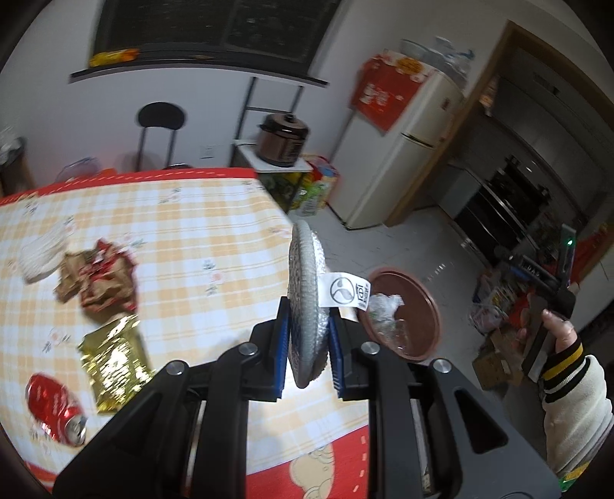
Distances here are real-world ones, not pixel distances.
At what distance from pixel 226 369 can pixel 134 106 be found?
4.452 feet

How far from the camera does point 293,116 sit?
1.176 m

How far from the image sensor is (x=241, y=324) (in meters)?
0.334

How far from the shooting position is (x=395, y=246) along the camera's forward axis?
6.393ft

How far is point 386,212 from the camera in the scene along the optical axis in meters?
1.946

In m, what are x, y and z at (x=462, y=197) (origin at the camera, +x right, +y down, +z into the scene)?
(2.060, -0.653, 2.609)

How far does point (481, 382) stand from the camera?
122.7 centimetres

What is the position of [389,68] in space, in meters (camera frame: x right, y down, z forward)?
(0.540, -1.175, 1.167)

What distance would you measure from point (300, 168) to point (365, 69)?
912 millimetres

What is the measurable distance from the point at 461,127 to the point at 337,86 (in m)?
1.000

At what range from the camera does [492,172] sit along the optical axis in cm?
247.0

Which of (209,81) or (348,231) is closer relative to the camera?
(209,81)

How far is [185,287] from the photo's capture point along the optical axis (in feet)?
1.108

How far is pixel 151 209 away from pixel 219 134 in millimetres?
1089

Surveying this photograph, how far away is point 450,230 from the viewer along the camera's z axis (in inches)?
106.84

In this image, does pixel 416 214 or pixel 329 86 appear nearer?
pixel 329 86

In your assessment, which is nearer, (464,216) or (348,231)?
(348,231)
